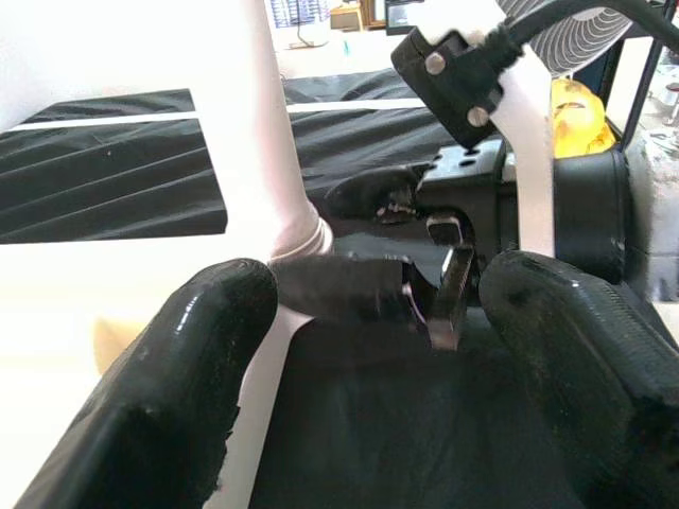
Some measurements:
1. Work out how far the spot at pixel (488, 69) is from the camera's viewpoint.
11.5 cm
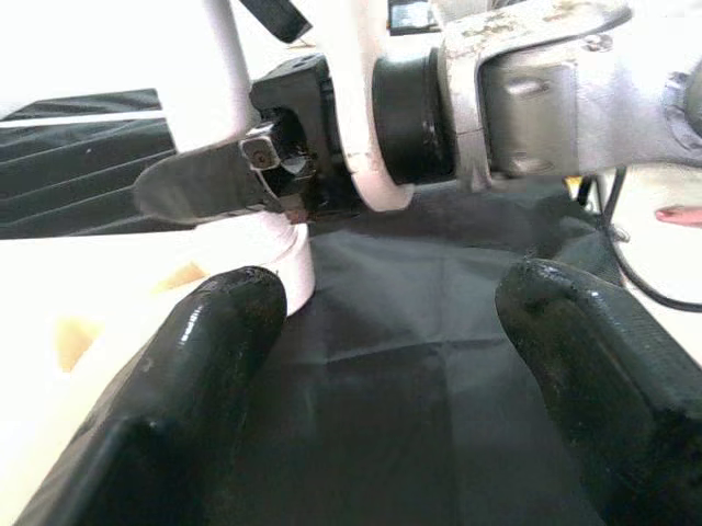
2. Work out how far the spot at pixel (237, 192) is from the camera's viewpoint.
15.0 cm
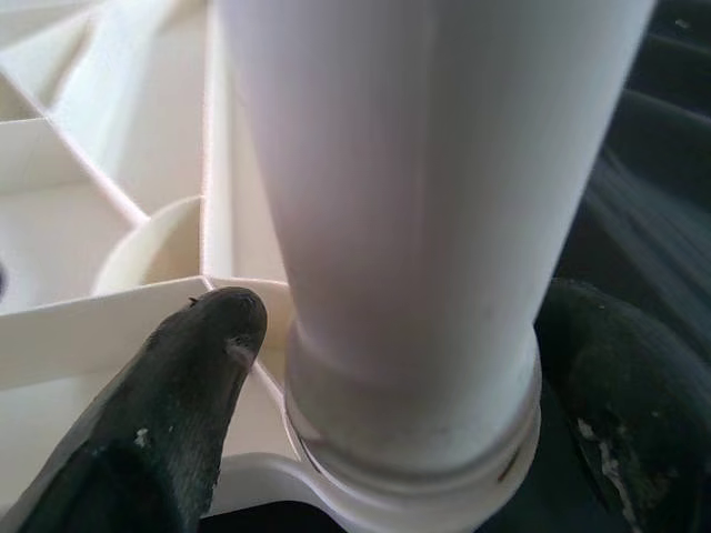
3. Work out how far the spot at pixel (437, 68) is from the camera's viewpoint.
3.5 cm
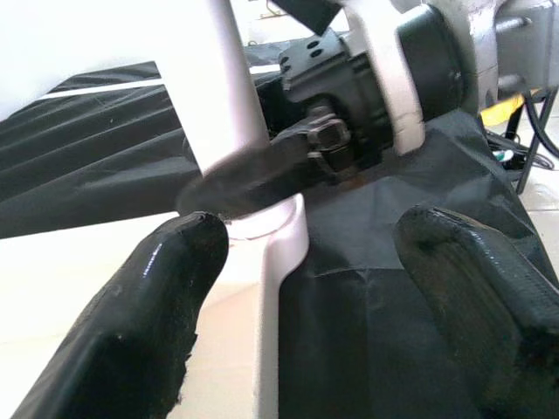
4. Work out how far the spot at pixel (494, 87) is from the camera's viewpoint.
12.4 cm
